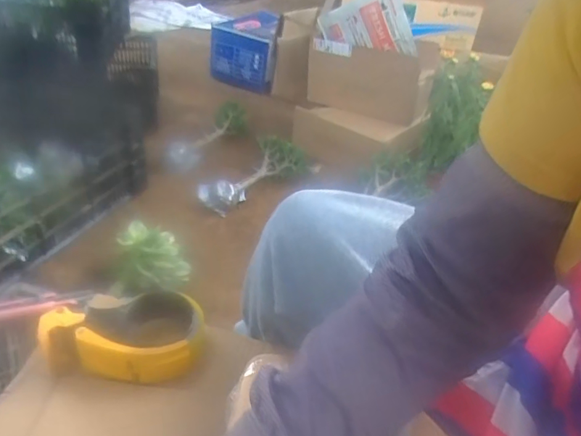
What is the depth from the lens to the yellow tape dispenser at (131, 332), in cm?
55.0
